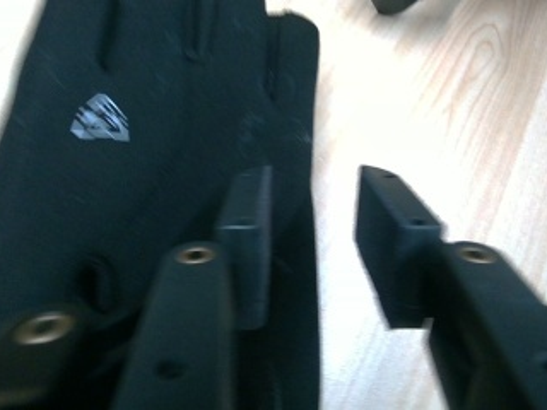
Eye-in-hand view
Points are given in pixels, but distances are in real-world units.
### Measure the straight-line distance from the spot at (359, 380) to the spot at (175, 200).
9.0 cm.

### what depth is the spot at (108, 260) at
11.7 cm.

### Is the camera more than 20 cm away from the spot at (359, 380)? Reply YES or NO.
NO.

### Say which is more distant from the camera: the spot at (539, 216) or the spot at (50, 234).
The spot at (539, 216).

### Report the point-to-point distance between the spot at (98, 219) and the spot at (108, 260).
1.4 cm.

